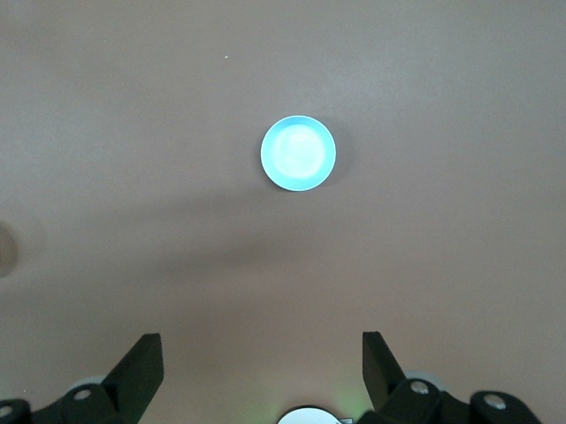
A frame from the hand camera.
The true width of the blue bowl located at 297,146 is 0.123 meters.
